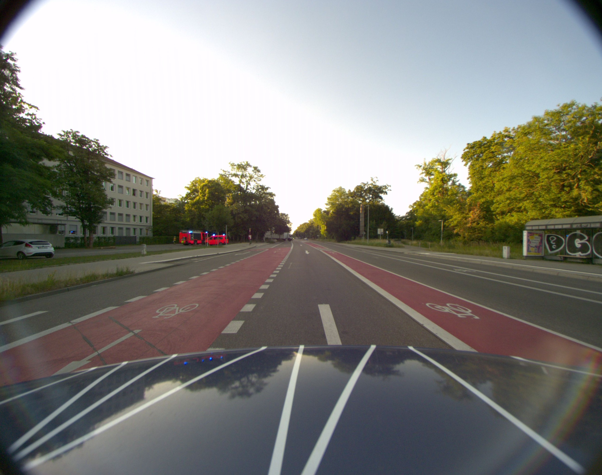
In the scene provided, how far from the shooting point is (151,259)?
1595 centimetres

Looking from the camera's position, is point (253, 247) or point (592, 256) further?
point (253, 247)

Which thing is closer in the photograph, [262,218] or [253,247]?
[253,247]

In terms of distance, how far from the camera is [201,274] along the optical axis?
10028 mm

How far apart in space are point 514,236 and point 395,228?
126 ft

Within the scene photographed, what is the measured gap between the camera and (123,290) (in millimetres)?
7243

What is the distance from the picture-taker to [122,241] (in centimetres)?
3935

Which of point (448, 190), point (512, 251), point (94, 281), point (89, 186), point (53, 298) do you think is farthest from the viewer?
point (448, 190)

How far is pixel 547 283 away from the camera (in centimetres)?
839

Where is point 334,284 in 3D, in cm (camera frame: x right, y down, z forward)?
(114, 157, 744)

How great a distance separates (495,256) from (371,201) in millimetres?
47575

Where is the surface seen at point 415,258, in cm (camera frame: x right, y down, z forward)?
(984, 158, 1833)

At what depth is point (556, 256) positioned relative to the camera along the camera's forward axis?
1560cm

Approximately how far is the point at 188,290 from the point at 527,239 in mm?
22399

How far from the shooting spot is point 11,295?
5.78 m

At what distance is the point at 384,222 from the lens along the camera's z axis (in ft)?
197

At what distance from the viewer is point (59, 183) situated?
23226 millimetres

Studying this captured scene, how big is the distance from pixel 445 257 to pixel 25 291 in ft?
75.4

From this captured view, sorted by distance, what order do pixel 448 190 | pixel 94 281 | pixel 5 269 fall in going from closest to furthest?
pixel 94 281
pixel 5 269
pixel 448 190

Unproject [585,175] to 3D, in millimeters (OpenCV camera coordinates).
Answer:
(27985, -6347, 20904)

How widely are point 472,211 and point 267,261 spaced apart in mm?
30410

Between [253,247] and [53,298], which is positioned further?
[253,247]

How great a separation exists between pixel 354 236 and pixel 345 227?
6304mm
